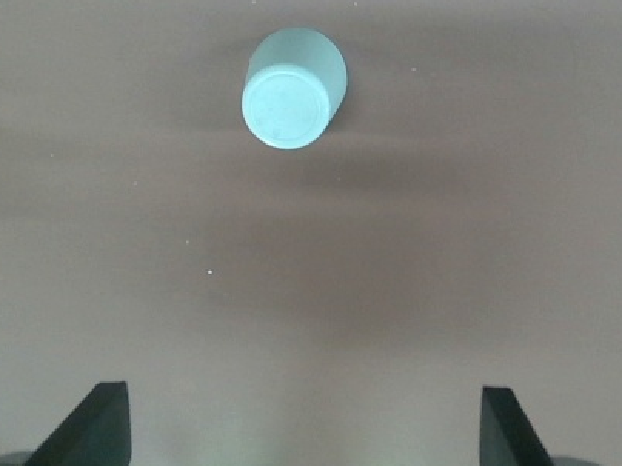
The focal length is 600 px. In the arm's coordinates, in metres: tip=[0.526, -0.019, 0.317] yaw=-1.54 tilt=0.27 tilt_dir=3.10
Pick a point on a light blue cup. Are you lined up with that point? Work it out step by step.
Light blue cup: at (296, 73)
Spot straight below the gripper: (339, 106)
Offset right in the picture ~ -0.024 m
Offset up in the picture ~ 0.044 m
Picture right, in the arm's axes = (cos(yaw), sin(yaw)) = (cos(-1.54), sin(-1.54)) = (0.031, -1.000)
Picture up, in the arm's axes = (-sin(yaw), cos(yaw)) = (1.000, 0.031)
Move = offset right * picture right + offset up * picture up = -0.024 * (0.031, -1.000) + 0.044 * (1.000, 0.031) = (0.043, 0.025) m
New position = tip + move = (0.526, -0.019) + (0.043, 0.025) = (0.569, 0.006) m
Length of the move = sqrt(0.043**2 + 0.025**2) = 0.050 m
Lined up (within 0.02 m)? 0.050 >= 0.02, so no
